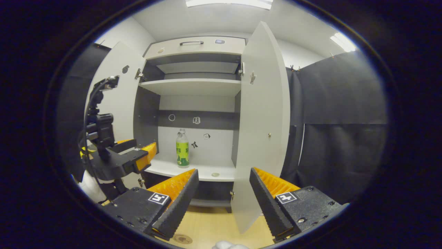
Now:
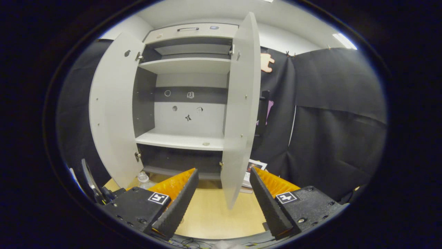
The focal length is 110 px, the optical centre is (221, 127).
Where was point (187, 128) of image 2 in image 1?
[194, 157]
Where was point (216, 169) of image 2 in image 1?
[226, 197]
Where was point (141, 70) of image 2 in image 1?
[142, 89]
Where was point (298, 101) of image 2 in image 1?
[307, 119]
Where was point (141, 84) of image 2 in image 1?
[142, 107]
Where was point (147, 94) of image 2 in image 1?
[149, 118]
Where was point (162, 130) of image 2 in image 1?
[167, 158]
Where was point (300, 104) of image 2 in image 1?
[309, 122]
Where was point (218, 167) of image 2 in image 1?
[228, 196]
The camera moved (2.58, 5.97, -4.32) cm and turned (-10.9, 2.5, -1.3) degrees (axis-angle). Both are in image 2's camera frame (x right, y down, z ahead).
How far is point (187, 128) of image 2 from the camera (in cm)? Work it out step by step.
Same point in image 1: (194, 157)
Lens distortion: too large to triangulate
Depth by eye ≈ 71.7 cm
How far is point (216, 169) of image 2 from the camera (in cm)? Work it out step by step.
Same point in image 1: (226, 197)
Lens distortion: too large to triangulate
Depth by eye ≈ 69.7 cm
